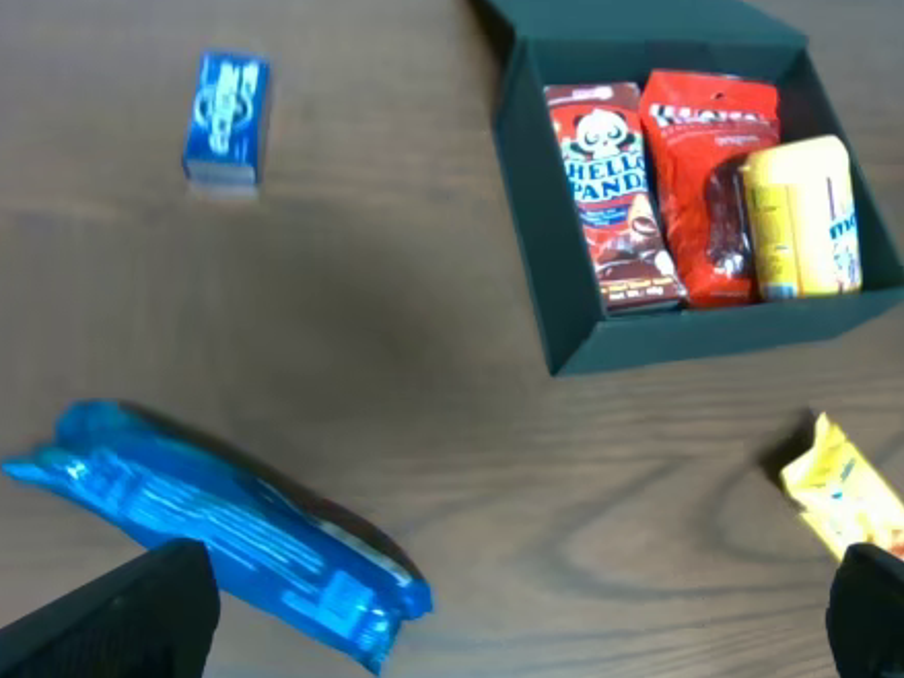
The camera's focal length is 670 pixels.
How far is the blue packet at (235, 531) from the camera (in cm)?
29.7
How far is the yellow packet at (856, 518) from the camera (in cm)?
39.9
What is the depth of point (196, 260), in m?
0.361
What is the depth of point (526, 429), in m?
0.370
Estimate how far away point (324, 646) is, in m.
0.306
